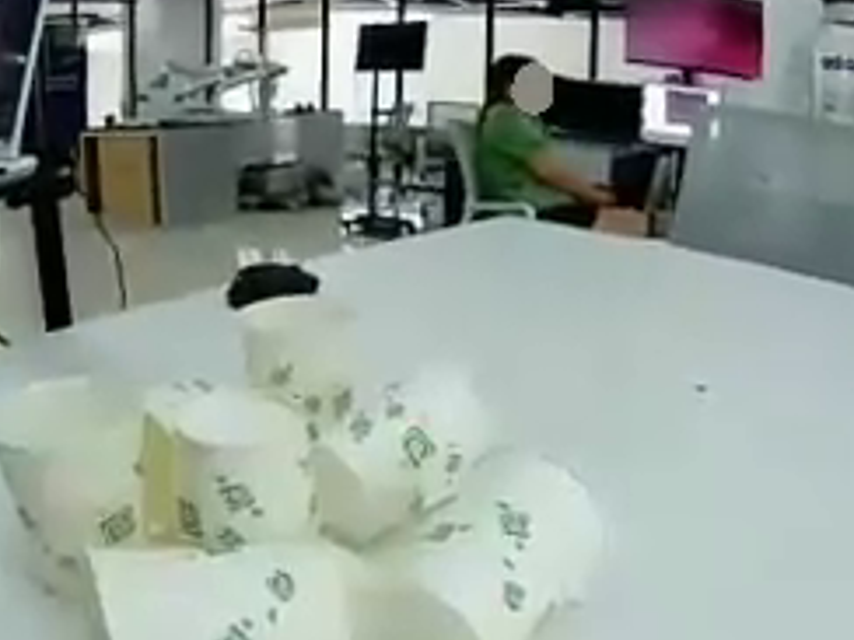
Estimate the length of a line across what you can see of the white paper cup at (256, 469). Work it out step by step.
Physical span ≈ 5.3 cm
Edge pixels: (176, 475), (308, 466)
Apparent span = √((308 − 176)² + (475 − 466)²) = 132 px
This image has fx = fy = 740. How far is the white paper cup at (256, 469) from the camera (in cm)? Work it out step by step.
Depth = focal length × physical span ÷ apparent span = 740 × 5.3 ÷ 132 = 29.7 cm
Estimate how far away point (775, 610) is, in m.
0.293
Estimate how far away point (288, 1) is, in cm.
519.5
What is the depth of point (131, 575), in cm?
21.7
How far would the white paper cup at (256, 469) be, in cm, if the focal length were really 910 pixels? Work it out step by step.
Depth = focal length × physical span ÷ apparent span = 910 × 5.3 ÷ 132 = 36.5 cm
